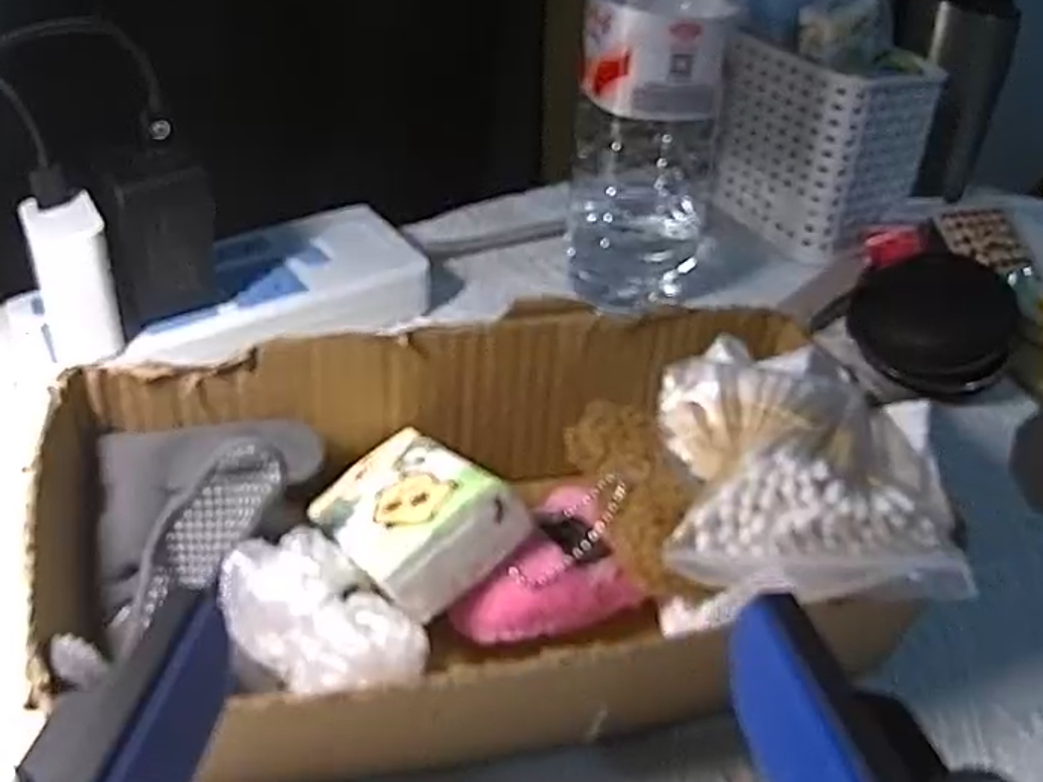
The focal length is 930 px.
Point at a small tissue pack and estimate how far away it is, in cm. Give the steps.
Location: (425, 516)
Edges: (362, 576), (480, 465)
Size in the image = √((480 − 362)² + (576 − 465)²) = 162 px
Actual size ≈ 4.7 cm
Distance = focal length × actual size ÷ size in the image = 930 × 4.7 ÷ 162 = 27.0 cm
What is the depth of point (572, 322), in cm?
31.5
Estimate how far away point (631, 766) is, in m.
0.255
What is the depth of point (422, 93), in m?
1.031
